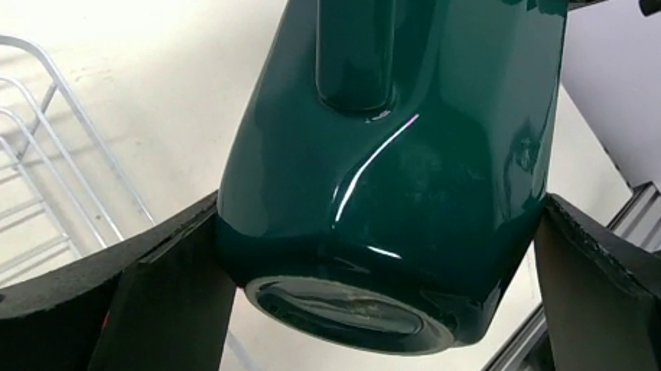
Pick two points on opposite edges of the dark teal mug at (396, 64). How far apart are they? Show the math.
True span ≈ 6.8 cm
Edge pixels: (278, 29), (555, 113)
Span in pixels = √((555 − 278)² + (113 − 29)²) = 289 px
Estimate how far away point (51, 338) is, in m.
0.068
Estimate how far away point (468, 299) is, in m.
0.112
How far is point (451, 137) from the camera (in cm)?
11.3
